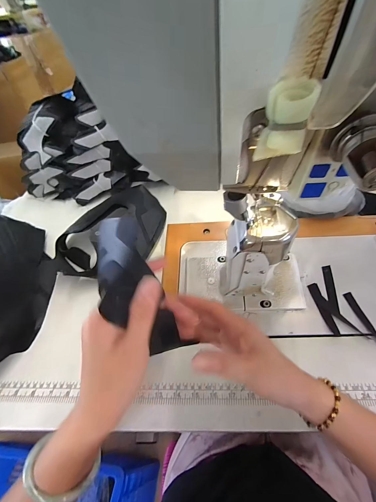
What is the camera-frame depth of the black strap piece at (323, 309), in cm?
38.2
